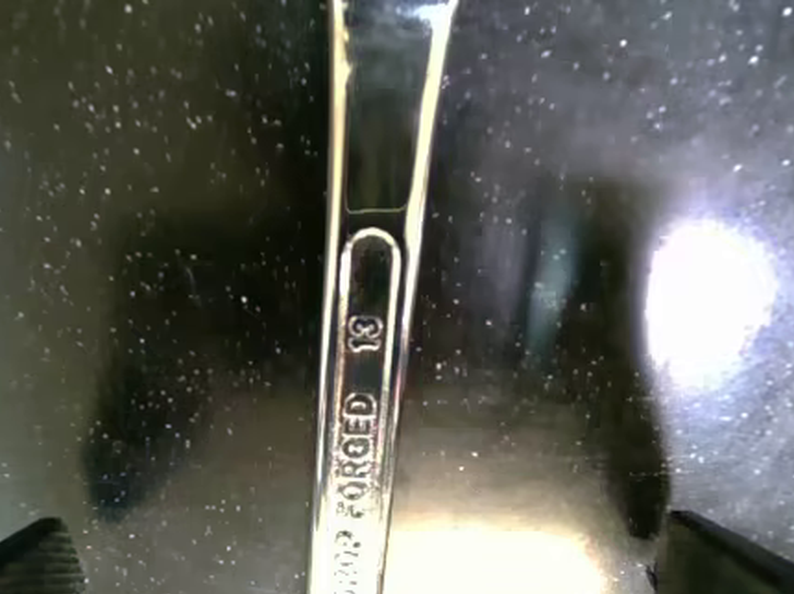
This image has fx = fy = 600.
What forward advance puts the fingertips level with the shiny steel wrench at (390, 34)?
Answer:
0.9 cm.
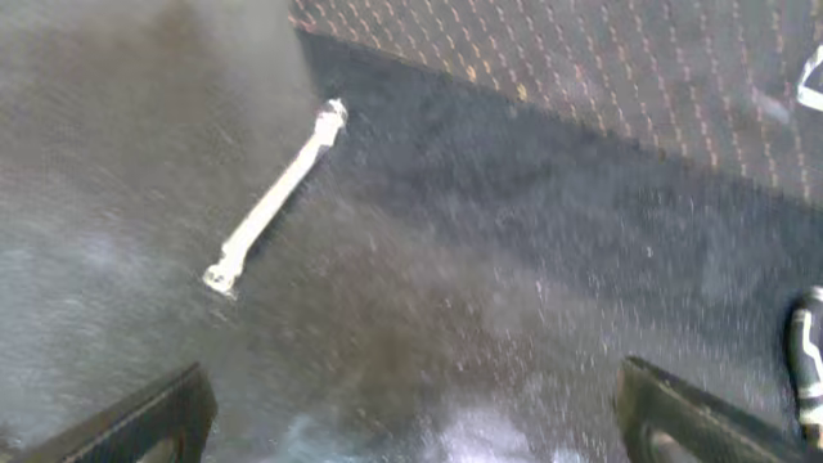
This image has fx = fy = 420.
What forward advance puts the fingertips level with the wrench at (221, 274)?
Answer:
18.8 cm.
